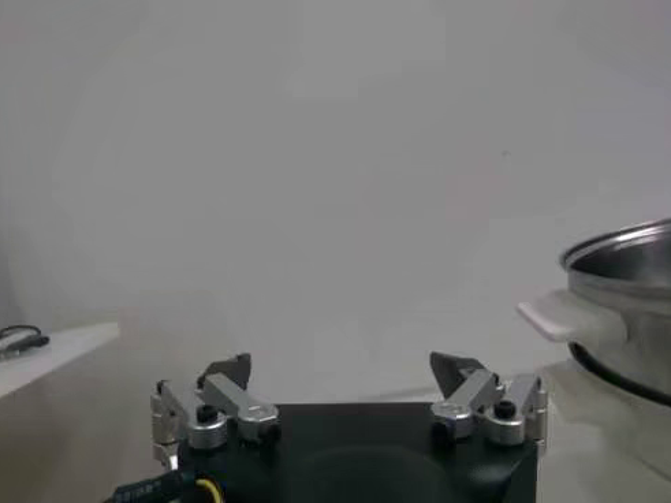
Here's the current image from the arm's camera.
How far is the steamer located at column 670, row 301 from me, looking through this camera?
It's about 25 cm away.
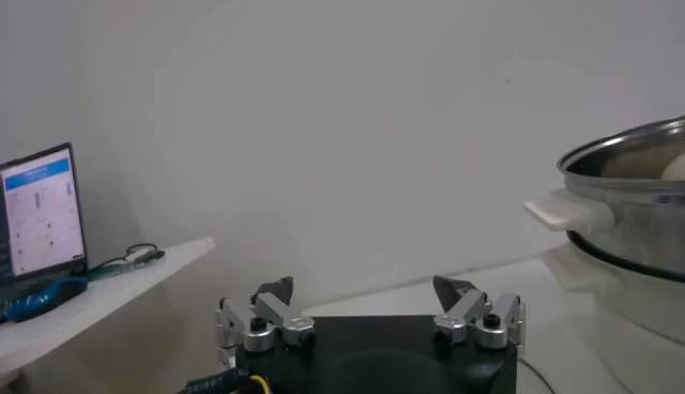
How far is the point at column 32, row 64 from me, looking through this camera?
It's about 74 cm away.
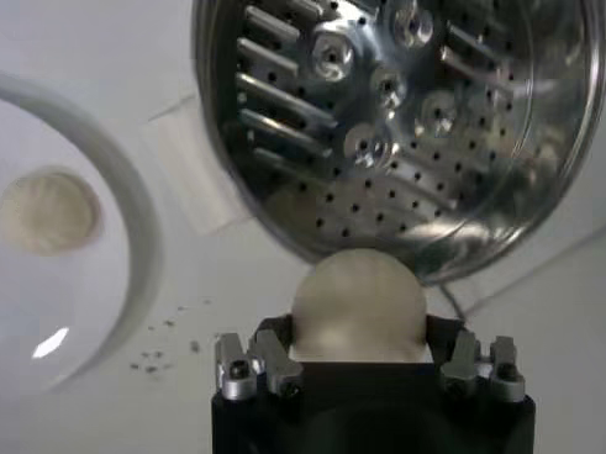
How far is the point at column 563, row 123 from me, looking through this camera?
It's about 30 cm away.
